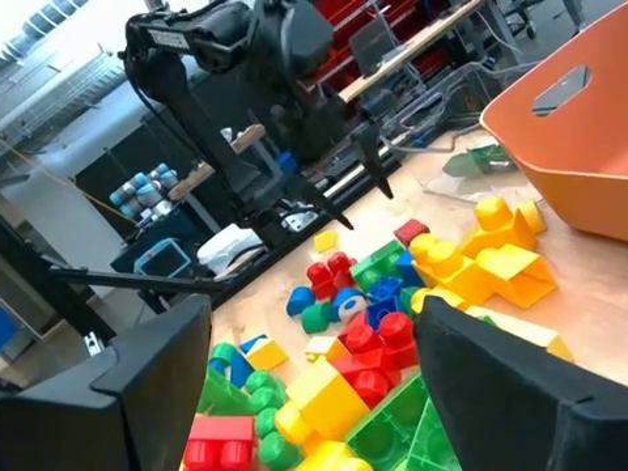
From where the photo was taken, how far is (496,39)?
342.7 centimetres

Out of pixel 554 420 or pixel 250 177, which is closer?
pixel 554 420

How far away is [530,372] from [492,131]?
31.9 cm

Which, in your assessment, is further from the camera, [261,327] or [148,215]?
[148,215]

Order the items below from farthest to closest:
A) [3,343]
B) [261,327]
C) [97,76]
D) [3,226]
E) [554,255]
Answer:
[97,76], [3,343], [3,226], [261,327], [554,255]

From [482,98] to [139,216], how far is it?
2.737 meters

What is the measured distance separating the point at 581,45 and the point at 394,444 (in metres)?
0.363

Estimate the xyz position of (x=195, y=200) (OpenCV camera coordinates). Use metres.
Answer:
(-0.867, -0.252, 3.027)

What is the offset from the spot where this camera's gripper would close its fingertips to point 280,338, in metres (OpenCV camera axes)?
(-0.044, 0.109, 0.417)

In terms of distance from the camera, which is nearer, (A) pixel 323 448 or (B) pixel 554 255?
(A) pixel 323 448

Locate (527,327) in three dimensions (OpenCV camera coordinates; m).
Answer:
(0.137, 0.059, 0.284)

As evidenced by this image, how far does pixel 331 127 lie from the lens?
42.4 cm

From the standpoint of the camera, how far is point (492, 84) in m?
0.724

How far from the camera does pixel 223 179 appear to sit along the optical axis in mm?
704

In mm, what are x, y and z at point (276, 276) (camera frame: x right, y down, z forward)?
(-65, 70, 715)

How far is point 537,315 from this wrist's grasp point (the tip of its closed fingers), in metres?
0.273

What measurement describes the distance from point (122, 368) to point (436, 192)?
0.579 metres

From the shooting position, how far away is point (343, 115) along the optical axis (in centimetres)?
42.4

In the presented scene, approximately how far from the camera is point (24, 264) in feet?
2.210

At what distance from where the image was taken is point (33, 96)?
11.677ft

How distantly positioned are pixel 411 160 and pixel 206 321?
2.219 ft

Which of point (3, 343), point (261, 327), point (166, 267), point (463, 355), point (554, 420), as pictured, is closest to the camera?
point (554, 420)

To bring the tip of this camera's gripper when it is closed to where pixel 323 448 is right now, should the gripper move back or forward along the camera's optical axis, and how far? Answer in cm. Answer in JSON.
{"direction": "forward", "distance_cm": 18.4}

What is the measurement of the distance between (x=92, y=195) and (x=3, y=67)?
1358 millimetres

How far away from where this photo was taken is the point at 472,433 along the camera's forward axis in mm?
83

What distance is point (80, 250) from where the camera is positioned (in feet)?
14.033

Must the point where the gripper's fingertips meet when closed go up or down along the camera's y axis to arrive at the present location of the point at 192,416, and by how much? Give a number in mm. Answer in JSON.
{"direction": "down", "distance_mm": 19}
